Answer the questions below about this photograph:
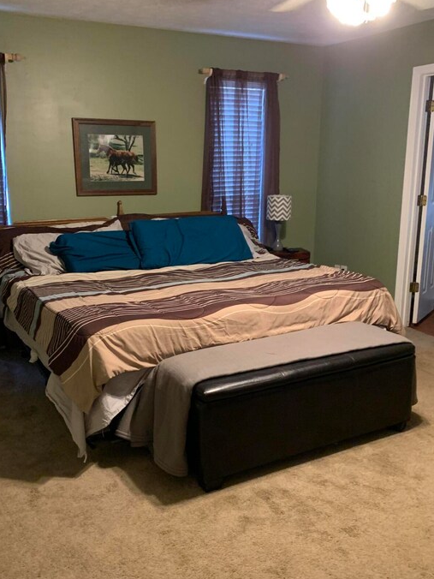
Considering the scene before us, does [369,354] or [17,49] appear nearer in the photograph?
[369,354]

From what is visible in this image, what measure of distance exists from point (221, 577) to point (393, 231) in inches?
143

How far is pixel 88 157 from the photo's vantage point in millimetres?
4494

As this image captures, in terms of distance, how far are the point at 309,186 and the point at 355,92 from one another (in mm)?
936

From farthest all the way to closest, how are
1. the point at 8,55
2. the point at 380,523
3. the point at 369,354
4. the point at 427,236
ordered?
the point at 427,236
the point at 8,55
the point at 369,354
the point at 380,523

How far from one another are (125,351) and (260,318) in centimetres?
76

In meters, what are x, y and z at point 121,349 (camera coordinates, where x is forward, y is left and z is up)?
(2.49, 0.43, -0.27)

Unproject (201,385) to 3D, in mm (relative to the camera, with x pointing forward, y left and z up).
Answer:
(2342, 65, -408)

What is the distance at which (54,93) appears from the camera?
430 cm

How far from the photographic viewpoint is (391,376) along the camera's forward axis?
2.82m

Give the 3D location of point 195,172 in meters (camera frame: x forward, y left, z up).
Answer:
(4.96, 0.19, 1.02)

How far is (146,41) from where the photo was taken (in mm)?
4551

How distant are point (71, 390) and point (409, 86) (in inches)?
144

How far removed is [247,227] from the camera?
4.82 meters

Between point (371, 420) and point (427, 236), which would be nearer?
point (371, 420)

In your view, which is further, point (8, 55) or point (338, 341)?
point (8, 55)

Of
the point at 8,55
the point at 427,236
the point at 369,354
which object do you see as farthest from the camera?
the point at 427,236

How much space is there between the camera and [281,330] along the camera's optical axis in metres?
2.97

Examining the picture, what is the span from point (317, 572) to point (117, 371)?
1150mm

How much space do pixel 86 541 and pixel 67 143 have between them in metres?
3.21

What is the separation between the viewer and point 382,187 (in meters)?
4.90

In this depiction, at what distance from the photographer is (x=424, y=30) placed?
4365 millimetres

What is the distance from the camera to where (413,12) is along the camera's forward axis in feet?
13.5
